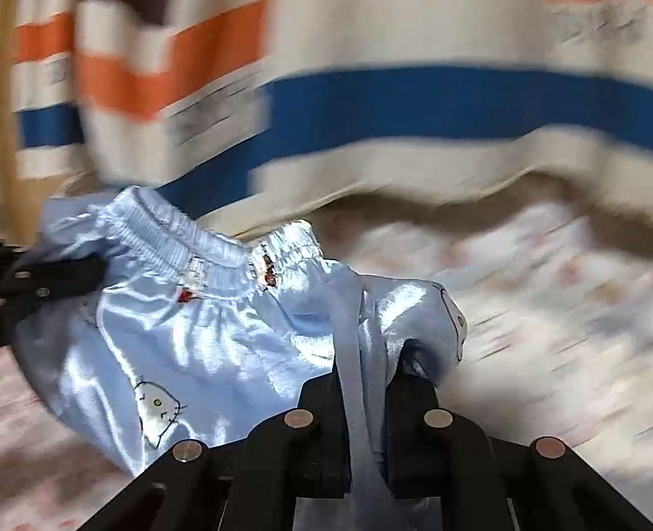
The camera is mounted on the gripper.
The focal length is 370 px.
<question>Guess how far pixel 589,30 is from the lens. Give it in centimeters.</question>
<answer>23 cm</answer>
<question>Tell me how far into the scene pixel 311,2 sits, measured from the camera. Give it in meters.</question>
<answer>0.22 m</answer>
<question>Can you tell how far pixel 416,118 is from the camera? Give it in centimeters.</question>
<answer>26 cm</answer>
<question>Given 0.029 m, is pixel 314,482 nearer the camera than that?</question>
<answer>nope</answer>
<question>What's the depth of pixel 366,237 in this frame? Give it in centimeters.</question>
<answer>38 cm</answer>
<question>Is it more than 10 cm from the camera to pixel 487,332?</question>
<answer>yep</answer>
